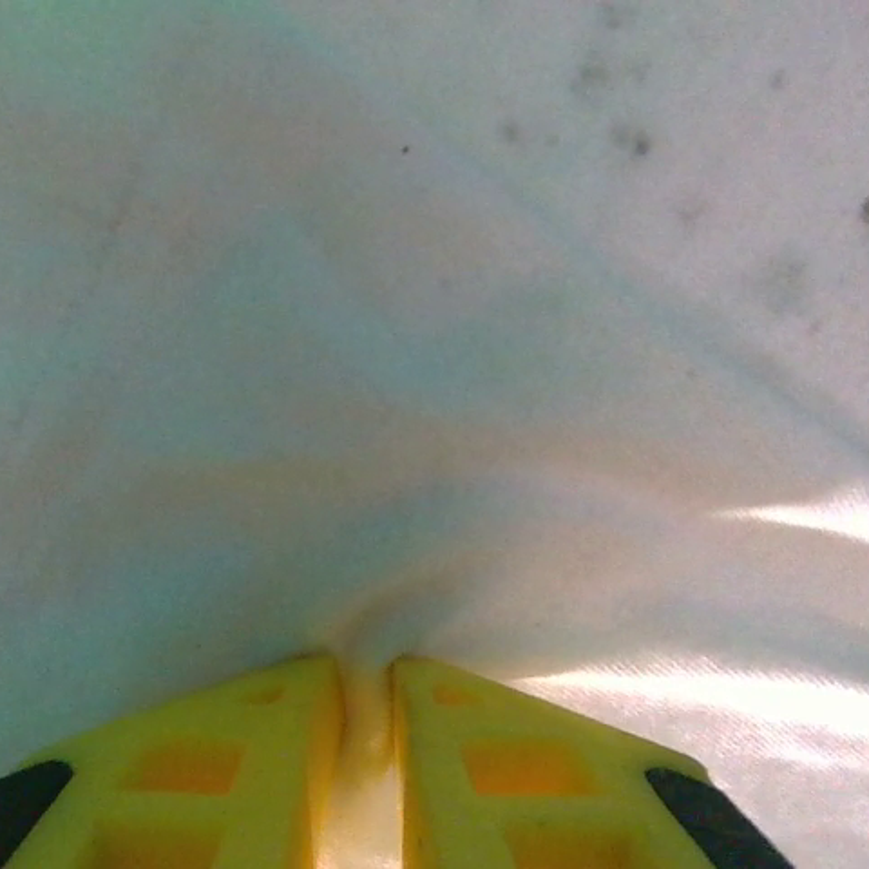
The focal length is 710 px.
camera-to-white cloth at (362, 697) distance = 4 inches
